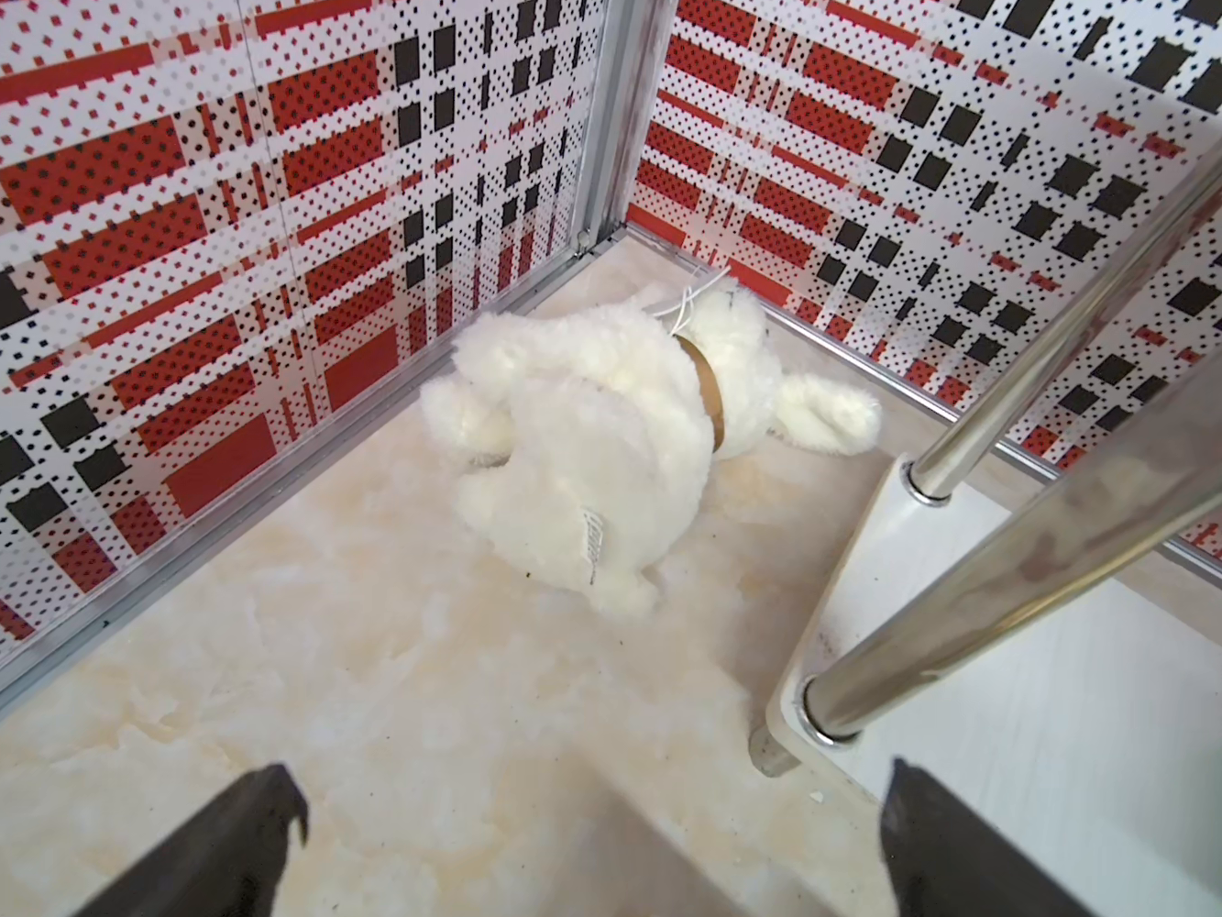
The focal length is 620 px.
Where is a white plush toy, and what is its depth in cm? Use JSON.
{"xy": [590, 409], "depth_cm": 28.8}
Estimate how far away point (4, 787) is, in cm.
26.2
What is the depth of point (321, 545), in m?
0.351
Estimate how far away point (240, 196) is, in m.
0.310
